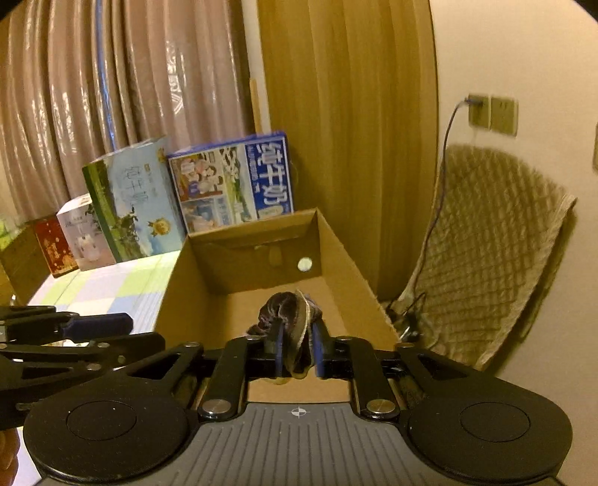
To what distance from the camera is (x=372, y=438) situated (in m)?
0.047

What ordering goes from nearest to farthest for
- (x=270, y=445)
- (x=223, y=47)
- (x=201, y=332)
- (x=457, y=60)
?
(x=270, y=445) < (x=201, y=332) < (x=457, y=60) < (x=223, y=47)

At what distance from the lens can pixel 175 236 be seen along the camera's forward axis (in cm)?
63.0

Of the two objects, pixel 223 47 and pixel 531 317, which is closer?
pixel 531 317

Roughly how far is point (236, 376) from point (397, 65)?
32.61 inches

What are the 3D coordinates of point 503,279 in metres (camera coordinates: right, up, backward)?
(0.448, -0.043, -0.491)

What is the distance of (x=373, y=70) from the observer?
0.605 meters

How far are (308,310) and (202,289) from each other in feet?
1.138

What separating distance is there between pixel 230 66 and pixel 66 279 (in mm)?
1225

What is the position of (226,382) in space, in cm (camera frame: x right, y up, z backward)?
(-1.9, -3.2, -6.7)

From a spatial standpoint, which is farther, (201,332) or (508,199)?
(508,199)

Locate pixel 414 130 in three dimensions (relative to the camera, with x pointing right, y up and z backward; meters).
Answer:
(0.342, 0.378, -0.711)

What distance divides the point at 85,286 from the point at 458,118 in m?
1.080

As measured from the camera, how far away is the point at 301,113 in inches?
25.19

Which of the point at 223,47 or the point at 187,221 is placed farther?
the point at 223,47

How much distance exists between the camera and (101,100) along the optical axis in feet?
3.471

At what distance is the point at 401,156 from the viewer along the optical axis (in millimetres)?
748

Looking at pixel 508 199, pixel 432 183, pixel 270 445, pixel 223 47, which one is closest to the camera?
pixel 270 445

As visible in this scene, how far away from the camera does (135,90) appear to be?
1.112m

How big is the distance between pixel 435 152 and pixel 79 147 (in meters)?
1.780

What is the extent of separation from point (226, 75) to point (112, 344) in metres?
1.483

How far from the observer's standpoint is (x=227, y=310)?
450mm

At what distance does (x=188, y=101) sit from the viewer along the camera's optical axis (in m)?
1.209
